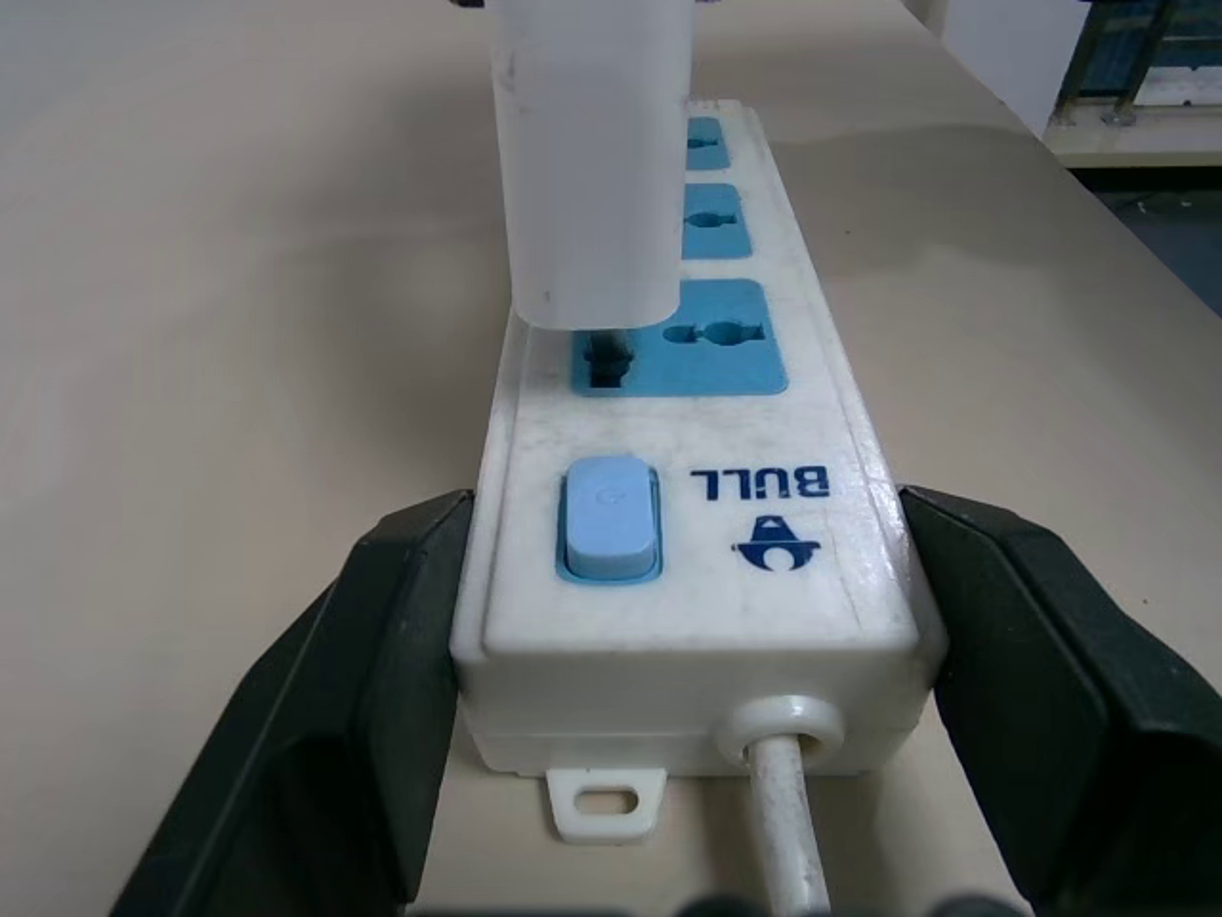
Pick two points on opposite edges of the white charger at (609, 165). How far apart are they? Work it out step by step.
Real size ≈ 2.1 cm
Edge pixels: (501, 165), (684, 165)
Apparent size = 684 - 501 = 183 px
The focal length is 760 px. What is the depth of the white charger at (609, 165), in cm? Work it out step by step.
Distance from the camera = focal length · real size / apparent size = 760 · 2.1 / 183 = 8.7 cm
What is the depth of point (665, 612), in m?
0.08
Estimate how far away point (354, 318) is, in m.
0.17
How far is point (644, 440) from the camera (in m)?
0.10
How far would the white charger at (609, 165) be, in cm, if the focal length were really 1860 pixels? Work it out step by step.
Distance from the camera = focal length · real size / apparent size = 1860 · 2.1 / 183 = 21.3 cm
